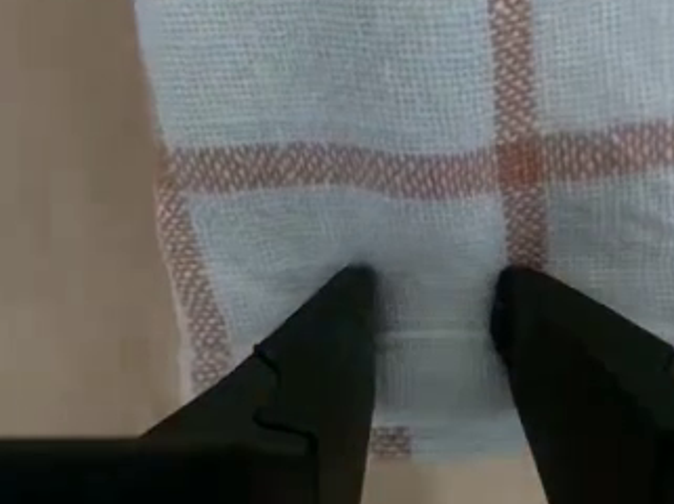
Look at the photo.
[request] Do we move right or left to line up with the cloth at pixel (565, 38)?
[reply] right
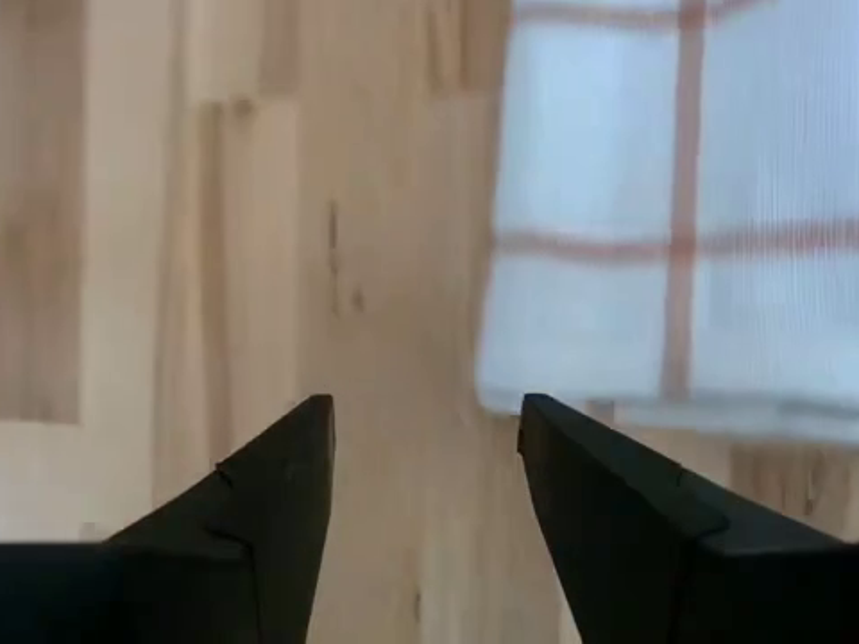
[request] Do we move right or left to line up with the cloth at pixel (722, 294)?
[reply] right
